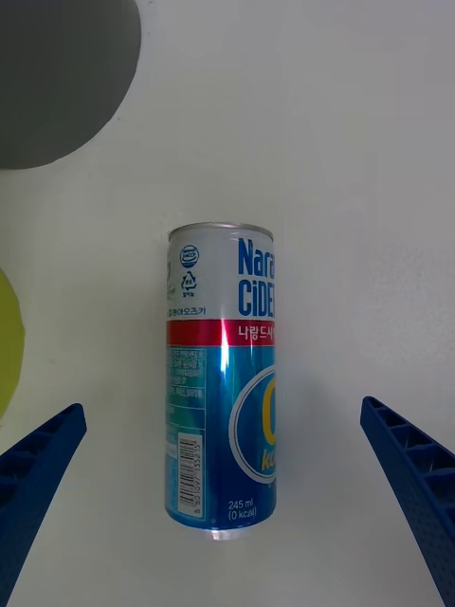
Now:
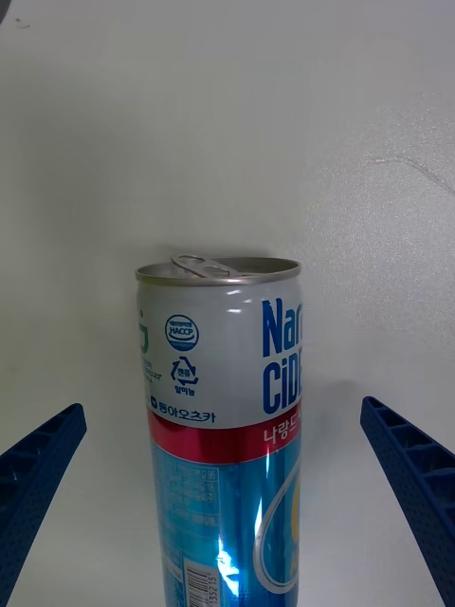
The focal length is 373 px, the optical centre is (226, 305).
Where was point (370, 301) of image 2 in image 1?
[330, 276]
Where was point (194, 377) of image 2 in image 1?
[194, 283]
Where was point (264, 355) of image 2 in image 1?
[239, 272]
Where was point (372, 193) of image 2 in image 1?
[326, 204]
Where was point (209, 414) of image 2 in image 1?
[202, 309]
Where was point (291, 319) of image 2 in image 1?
[260, 256]
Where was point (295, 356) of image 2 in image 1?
[263, 284]
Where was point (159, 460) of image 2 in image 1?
[169, 356]
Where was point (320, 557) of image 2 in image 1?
[302, 507]
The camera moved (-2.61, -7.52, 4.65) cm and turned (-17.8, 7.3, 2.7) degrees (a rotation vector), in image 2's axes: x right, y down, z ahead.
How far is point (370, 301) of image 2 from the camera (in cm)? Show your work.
Match in image 1: (330, 276)
Lens distortion: small
With the camera's turn undone = (330, 276) rotated by (17.8, -7.3, -2.7) degrees = (282, 151)
Parallax in y = 151 - 301 = -150 px
Pixels from centre = 151 - 305 = -154 px
Depth = (focal length * move down - pixels from centre * move ahead) / parallax = (373 * (-7.52) - (-154) * 4.65) / (-150) = (-2804.96 - (-716.1)) / (-150) = -2088.86 / (-150) = 13.9 cm
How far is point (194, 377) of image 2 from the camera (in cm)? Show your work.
Match in image 1: (194, 283)
Lens distortion: small
With the camera's turn undone = (194, 283) rotated by (17.8, -7.3, -2.7) degrees = (137, 162)
Parallax in y = 162 - 377 = -215 px
Pixels from centre = 162 - 305 = -143 px
Depth = (focal length * move down - pixels from centre * move ahead) / parallax = (373 * (-7.52) - (-143) * 4.65) / (-215) = (-2804.96 - (-664.95)) / (-215) = -2140.01 / (-215) = 10.0 cm
